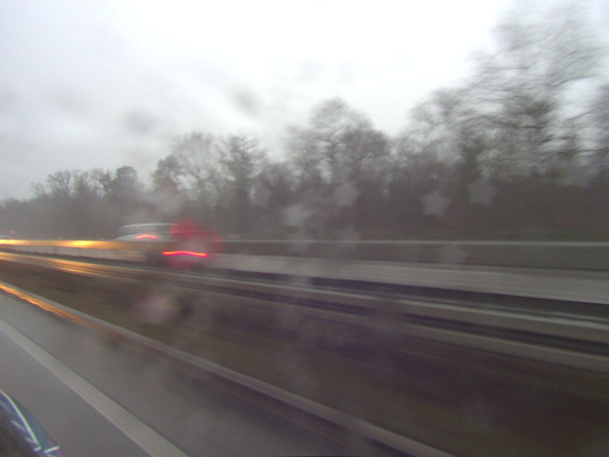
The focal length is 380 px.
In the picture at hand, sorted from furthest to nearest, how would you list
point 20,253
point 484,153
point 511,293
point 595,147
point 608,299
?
point 484,153
point 595,147
point 20,253
point 511,293
point 608,299

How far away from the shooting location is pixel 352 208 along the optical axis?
123 ft

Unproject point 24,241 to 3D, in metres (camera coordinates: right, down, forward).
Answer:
(-10.23, 0.46, 14.44)

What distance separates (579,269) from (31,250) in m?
17.1

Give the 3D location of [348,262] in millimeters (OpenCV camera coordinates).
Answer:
(468, 357, 4013)

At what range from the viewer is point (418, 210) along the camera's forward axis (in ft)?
102

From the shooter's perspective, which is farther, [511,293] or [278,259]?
[278,259]

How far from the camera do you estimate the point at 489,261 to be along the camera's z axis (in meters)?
3.02

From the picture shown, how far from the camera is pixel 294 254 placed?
4.48m

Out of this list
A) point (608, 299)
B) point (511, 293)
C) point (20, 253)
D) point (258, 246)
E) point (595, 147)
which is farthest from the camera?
point (595, 147)

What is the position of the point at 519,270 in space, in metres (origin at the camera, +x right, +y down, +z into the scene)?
(1.68, 0.32, 2.88)

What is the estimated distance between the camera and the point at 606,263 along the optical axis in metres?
2.49

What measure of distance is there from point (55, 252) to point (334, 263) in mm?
11224

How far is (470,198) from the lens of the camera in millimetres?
28778

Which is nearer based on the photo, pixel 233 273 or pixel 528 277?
pixel 528 277

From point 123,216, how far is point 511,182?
6871 cm

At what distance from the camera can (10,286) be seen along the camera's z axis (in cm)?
1104

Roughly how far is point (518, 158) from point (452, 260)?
29.1m

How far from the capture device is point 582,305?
121 inches

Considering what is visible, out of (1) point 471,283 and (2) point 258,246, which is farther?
(2) point 258,246

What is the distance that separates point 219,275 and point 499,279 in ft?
27.4

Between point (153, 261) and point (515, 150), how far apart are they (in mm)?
24742

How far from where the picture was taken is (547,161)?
2771cm
